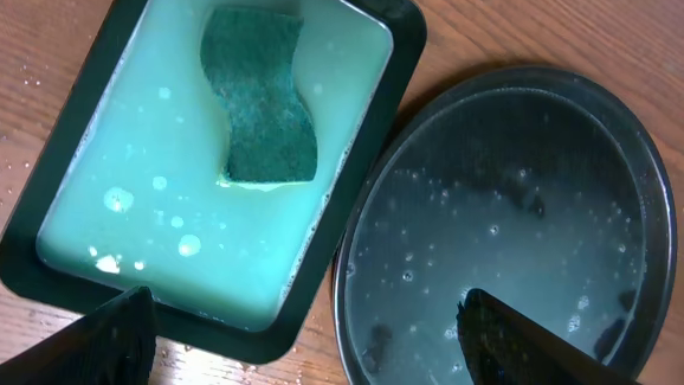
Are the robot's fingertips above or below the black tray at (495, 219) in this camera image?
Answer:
The robot's fingertips appear below the black tray at (495, 219) in the camera image.
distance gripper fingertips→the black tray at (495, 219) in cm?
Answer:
Looks like 29.9 centimeters.
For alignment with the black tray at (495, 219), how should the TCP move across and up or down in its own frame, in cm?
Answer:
It's 16.7 centimeters to the right and 11.7 centimeters down.
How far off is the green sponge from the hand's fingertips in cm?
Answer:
17.7 centimeters away.
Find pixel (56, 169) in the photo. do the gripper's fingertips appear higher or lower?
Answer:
The gripper's fingertips are lower in the photo.
